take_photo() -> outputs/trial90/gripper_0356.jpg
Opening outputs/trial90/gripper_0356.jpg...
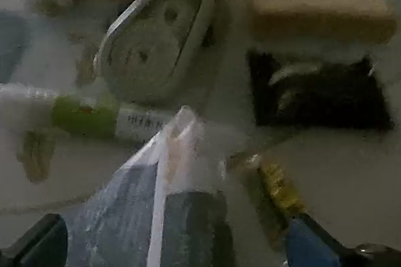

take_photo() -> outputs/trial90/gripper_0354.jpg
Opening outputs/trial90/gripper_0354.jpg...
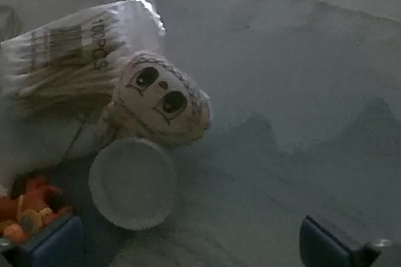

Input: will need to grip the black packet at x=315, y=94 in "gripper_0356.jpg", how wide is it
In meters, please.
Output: 0.036 m, roughly.
